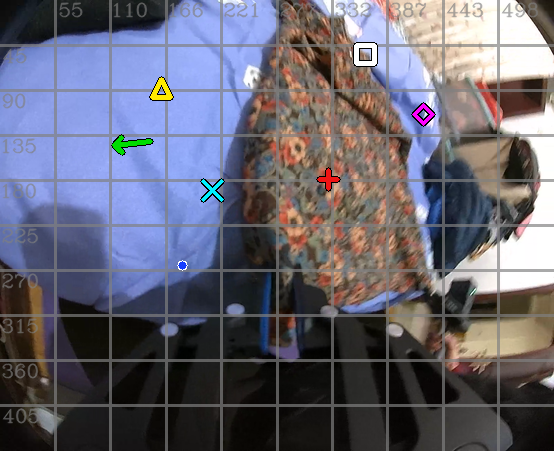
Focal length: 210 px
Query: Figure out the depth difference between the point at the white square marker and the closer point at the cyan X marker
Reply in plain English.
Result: Behind the point at the cyan X marker, at a greater camera distance, sits the point at the white square marker, by 0.272 m.
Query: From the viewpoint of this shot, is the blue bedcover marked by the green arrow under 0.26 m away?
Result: Yes
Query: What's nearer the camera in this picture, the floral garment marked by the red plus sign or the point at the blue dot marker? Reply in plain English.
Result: In this photo, of the floral garment marked by the red plus sign and the point at the blue dot marker, the one closer to the camera is the point at the blue dot marker.
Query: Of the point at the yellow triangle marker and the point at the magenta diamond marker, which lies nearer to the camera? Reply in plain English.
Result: Checking the point at the yellow triangle marker against the point at the magenta diamond marker, the one with less depth is the point at the yellow triangle marker.
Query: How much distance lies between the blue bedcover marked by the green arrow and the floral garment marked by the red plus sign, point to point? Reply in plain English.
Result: In the real scene, the blue bedcover marked by the green arrow and the floral garment marked by the red plus sign are separated by 0.214 m, point to point.
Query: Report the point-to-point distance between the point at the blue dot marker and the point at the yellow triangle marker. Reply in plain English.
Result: The distance separating the point at the blue dot marker and the point at the yellow triangle marker is roughly 0.139 m.
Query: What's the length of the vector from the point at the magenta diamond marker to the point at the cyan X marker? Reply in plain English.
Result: Measured point to point, the point at the magenta diamond marker and the point at the cyan X marker are 0.923 m apart.
